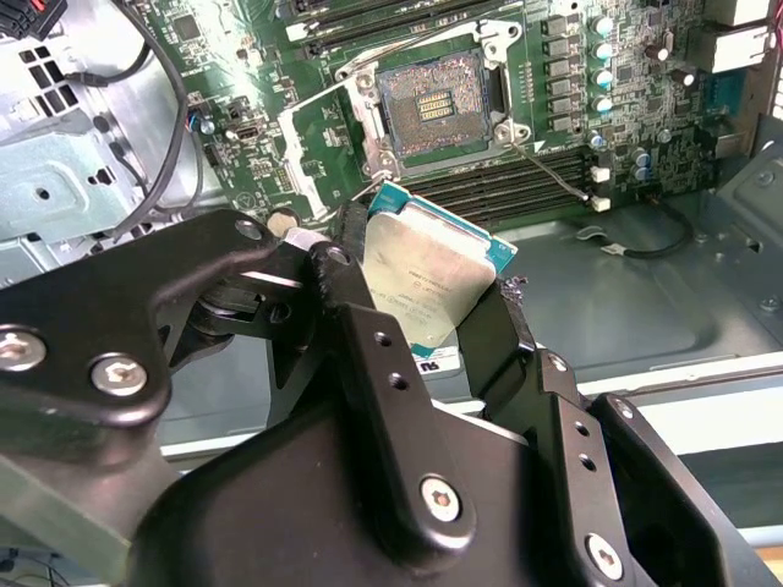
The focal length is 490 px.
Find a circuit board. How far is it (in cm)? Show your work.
Location: (297, 84)
Opposite edges: (195, 114), (707, 114)
Size in the image = 707 − 195 = 512 px
Actual size ≈ 29.9 cm
Distance = focal length × actual size ÷ size in the image = 490 × 29.9 ÷ 512 = 28.6 cm
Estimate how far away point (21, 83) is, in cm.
24.8
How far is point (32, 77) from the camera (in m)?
0.26
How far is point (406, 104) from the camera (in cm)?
27.6
